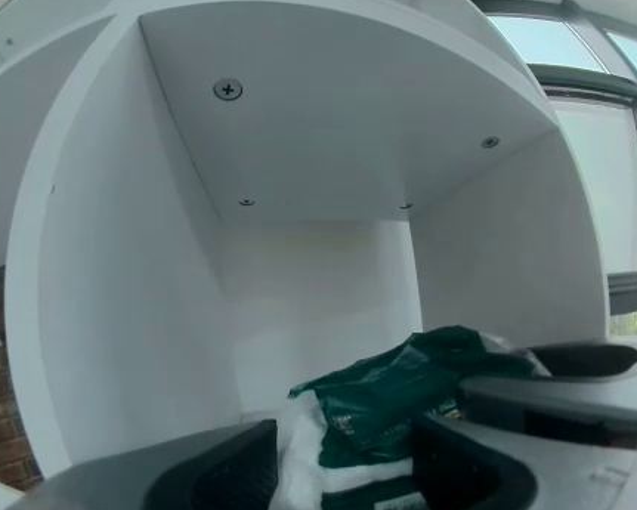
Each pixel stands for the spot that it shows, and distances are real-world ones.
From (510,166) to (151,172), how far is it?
0.25 metres

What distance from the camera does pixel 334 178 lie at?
0.667 feet

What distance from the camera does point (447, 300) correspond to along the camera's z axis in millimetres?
237

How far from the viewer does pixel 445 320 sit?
0.774 ft

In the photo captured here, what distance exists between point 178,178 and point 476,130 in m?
0.20

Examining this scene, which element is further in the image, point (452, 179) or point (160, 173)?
point (452, 179)

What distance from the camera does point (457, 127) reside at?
0.14 m

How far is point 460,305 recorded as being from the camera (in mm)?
216

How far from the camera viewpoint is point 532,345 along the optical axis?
0.13 metres

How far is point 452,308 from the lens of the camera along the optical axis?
226 mm

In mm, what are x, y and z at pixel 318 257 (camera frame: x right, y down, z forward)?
(0, 3, 282)

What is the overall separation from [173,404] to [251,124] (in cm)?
16.0

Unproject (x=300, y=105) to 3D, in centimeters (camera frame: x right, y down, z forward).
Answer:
(-1.1, -8.8, 12.4)

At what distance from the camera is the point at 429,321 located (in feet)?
0.87

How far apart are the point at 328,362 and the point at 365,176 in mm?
214

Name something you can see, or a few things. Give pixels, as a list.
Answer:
- pack [390,396]
- small pale label [393,506]

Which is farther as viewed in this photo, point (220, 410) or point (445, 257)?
point (445, 257)

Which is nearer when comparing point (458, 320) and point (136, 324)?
point (136, 324)
